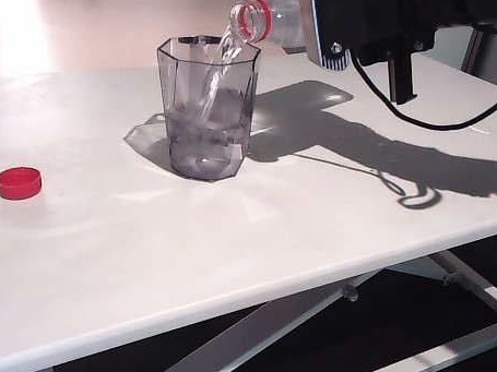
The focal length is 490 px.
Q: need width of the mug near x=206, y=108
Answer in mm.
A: 74 mm
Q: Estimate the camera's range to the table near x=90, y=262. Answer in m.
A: 0.330 m
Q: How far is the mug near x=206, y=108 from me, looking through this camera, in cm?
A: 39.3 cm
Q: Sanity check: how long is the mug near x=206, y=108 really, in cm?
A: 12.3 cm
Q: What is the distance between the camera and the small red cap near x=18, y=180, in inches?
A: 15.4 in
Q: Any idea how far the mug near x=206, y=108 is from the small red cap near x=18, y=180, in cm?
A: 15.9 cm
